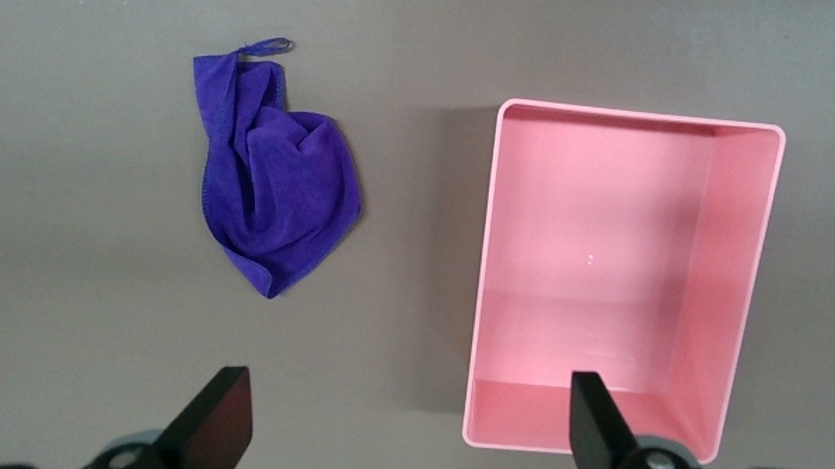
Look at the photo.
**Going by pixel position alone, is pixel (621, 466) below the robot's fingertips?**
yep

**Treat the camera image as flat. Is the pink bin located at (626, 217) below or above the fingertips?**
above

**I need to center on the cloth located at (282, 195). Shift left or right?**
left

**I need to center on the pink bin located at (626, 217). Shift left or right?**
right

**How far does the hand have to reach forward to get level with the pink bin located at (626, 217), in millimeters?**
388mm

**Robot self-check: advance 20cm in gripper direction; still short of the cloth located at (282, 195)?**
yep

